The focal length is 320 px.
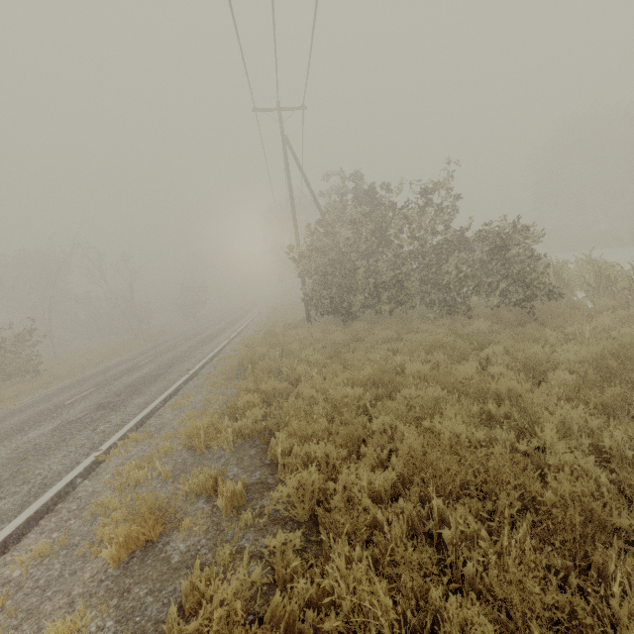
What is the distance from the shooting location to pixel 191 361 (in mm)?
13852

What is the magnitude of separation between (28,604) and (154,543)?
118 cm

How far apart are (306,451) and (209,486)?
55.8 inches

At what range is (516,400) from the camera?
544 cm

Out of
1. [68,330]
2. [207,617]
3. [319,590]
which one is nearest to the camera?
[207,617]

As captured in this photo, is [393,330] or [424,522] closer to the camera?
[424,522]

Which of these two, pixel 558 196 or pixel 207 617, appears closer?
pixel 207 617

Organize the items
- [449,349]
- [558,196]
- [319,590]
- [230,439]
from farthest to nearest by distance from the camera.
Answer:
1. [558,196]
2. [449,349]
3. [230,439]
4. [319,590]

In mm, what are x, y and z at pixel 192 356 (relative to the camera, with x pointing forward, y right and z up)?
(14969, -5871, -1848)

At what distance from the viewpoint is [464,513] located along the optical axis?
10.3 ft

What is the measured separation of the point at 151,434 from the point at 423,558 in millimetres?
6147

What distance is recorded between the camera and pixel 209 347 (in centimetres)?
1680

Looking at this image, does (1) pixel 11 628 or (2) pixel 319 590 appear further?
(1) pixel 11 628

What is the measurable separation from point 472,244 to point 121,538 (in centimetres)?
1230

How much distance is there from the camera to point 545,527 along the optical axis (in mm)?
2871

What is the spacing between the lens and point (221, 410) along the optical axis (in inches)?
302

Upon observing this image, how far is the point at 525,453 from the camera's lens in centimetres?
425

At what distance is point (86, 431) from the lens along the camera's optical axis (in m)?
7.46

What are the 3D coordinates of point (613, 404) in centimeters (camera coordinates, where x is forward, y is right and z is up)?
(410, 384, -113)

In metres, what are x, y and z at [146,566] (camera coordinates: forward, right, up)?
(3.44, -1.85, -2.70)
